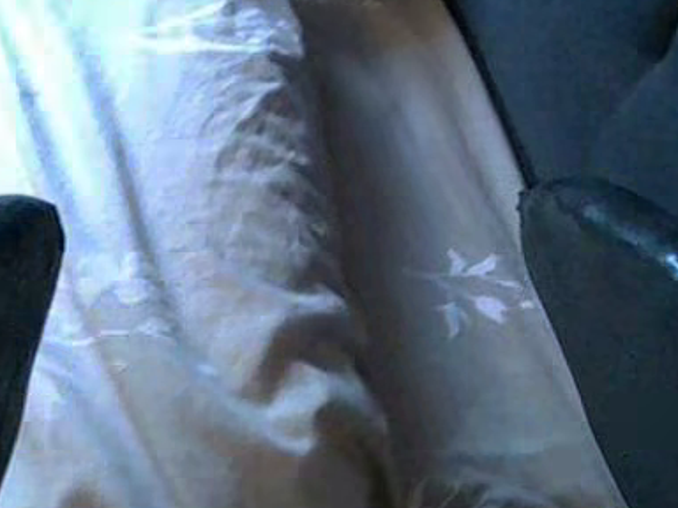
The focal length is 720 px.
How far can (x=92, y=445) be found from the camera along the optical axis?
0.848ft

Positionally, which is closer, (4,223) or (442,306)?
(4,223)

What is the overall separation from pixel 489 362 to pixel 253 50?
0.821 ft

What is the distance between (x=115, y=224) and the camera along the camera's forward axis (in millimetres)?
339

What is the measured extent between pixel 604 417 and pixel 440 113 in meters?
0.58

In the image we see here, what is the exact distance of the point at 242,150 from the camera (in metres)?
0.39

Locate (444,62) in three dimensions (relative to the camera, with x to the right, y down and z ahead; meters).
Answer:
(0.105, -0.192, 0.711)

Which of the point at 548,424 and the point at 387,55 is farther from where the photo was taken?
the point at 387,55

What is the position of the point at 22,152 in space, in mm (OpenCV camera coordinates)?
(-177, -56, 389)

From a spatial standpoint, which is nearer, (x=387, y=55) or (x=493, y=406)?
(x=493, y=406)

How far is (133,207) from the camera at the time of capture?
349mm

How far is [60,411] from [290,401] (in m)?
0.09

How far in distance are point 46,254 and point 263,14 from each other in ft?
1.44

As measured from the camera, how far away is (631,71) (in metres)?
0.39

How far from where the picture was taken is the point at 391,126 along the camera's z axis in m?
0.63

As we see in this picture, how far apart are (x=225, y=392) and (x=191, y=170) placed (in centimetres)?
14.3

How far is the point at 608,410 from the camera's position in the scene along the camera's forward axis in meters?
0.09

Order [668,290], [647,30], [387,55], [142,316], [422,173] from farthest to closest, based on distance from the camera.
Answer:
[387,55]
[422,173]
[647,30]
[142,316]
[668,290]

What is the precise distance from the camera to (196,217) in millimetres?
345

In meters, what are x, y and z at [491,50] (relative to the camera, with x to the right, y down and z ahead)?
(0.132, -0.178, 0.620)

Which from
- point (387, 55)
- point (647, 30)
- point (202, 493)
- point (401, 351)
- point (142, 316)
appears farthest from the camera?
point (387, 55)

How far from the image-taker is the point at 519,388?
0.45 m
